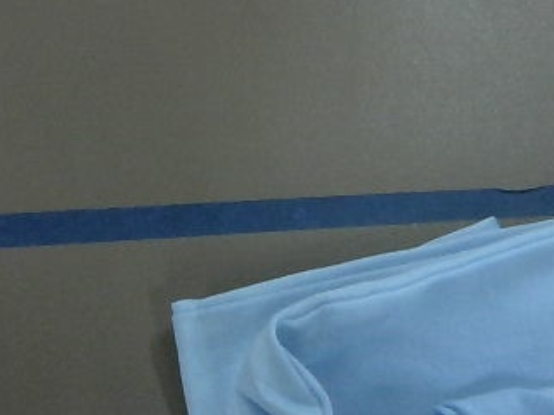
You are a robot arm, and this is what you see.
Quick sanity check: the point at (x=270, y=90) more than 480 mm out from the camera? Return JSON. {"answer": false}
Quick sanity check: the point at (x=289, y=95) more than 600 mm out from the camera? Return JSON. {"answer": false}
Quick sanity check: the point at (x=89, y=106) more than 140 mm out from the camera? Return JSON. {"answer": true}
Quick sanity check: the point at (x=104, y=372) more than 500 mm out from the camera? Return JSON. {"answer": false}
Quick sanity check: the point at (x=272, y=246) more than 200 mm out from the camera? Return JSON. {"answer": true}
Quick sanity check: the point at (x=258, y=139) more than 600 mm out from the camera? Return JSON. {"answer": false}
